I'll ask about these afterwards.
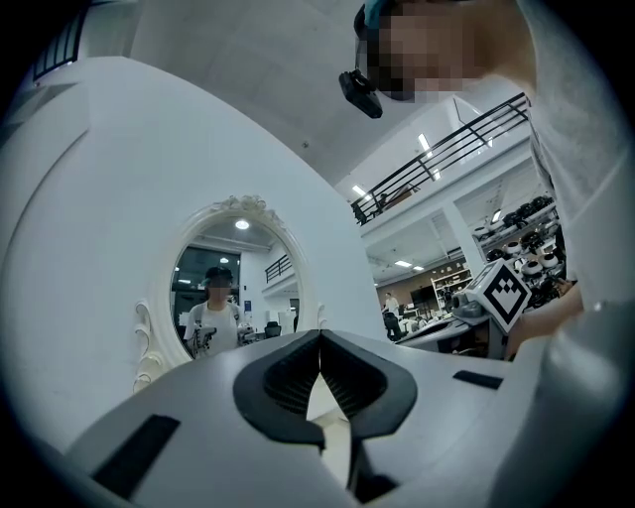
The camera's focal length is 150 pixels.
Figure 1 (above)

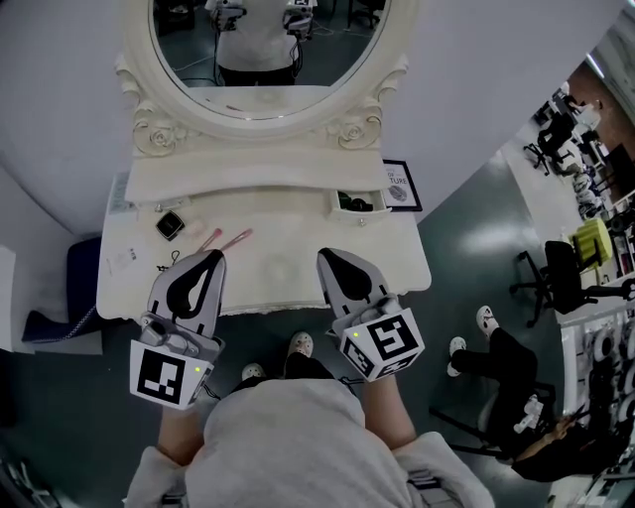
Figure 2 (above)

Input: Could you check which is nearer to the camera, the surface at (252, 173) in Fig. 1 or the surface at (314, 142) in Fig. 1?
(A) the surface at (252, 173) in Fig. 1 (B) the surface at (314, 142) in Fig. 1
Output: A
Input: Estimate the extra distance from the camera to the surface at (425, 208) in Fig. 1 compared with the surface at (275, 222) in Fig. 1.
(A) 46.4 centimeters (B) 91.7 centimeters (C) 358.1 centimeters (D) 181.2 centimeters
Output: D
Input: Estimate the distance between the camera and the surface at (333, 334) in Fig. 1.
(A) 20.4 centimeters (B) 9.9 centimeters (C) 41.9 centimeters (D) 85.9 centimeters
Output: B
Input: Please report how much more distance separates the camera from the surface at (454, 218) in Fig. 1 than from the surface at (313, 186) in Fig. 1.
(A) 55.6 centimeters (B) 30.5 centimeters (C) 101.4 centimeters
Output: C
